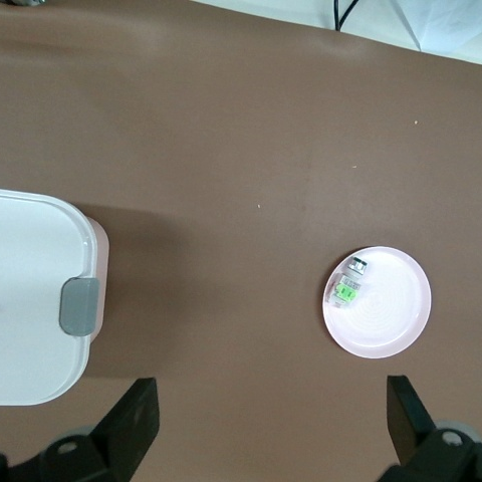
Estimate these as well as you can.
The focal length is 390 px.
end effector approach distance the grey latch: 10.6 inches
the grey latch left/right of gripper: left
